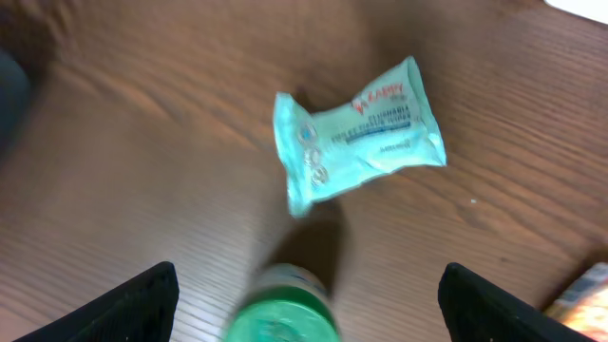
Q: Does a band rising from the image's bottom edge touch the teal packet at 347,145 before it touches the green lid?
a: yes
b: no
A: b
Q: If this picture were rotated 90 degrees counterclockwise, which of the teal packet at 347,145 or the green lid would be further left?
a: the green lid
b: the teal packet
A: b
